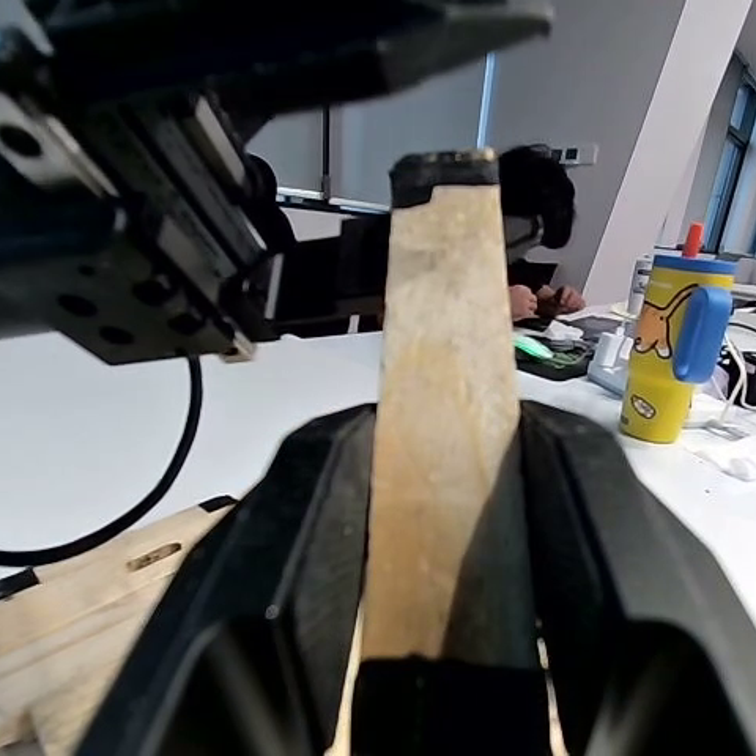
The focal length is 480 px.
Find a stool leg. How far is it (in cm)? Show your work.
Position in the image: (441, 396)
Opposite edges: (377, 408), (518, 408)
Size in the image = 518 - 377 = 141 px
True size ≈ 2.6 cm
Depth = focal length × true size / size in the image = 480 × 2.6 / 141 = 8.9 cm
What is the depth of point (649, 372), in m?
0.538
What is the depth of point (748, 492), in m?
0.461
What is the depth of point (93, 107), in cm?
10.3
